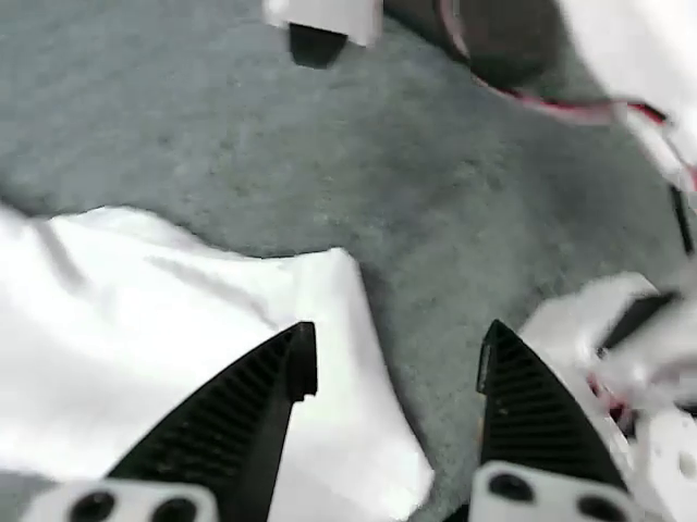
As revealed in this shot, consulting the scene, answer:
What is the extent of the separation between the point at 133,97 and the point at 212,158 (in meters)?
0.073

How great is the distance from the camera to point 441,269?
0.326m

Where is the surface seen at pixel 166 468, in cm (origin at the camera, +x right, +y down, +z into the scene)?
(-2.8, 3.5, 8.2)

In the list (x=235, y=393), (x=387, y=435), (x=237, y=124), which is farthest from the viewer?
(x=237, y=124)

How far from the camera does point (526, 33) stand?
0.376 metres

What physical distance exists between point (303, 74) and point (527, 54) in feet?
0.554

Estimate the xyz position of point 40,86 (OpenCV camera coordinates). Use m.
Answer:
(-0.205, -0.118, 0.346)

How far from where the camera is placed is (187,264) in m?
0.318

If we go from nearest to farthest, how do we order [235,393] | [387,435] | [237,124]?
[235,393], [387,435], [237,124]

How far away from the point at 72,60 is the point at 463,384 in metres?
0.348

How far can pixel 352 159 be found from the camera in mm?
342

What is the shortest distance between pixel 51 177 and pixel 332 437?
24.7cm

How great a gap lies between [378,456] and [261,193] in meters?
0.181

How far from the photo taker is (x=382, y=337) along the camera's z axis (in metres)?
0.313

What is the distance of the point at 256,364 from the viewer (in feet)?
0.371

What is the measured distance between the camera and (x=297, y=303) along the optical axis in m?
0.311

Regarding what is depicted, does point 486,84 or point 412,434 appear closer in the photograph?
point 412,434

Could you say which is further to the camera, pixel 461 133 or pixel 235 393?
pixel 461 133

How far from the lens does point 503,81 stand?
365 mm

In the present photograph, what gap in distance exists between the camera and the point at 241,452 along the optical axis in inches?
3.45

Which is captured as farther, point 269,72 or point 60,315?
point 269,72

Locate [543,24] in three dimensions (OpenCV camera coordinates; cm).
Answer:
(15.9, -17.6, 37.9)

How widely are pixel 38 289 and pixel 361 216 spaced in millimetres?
208
